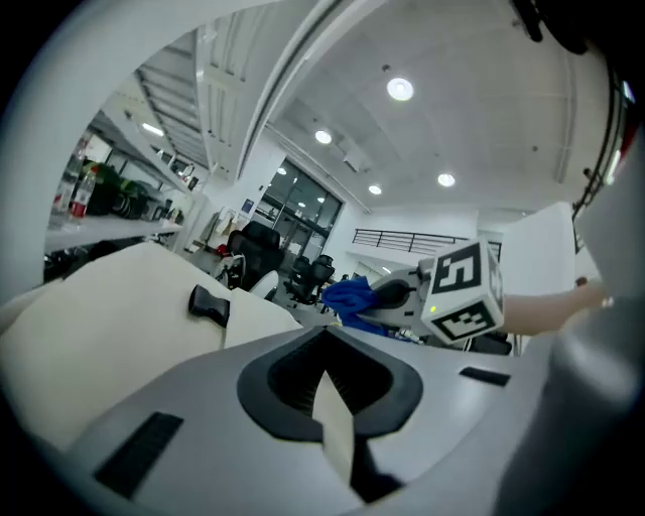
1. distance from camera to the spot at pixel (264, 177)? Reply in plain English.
It's about 4.89 m away.
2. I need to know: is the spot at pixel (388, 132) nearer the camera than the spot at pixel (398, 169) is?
yes
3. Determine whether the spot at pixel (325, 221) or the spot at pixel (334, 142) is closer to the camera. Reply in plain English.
Looks like the spot at pixel (334, 142).
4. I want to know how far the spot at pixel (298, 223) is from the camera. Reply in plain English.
Around 6.17 m.
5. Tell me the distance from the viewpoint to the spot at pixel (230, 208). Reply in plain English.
Maybe 4.43 m.
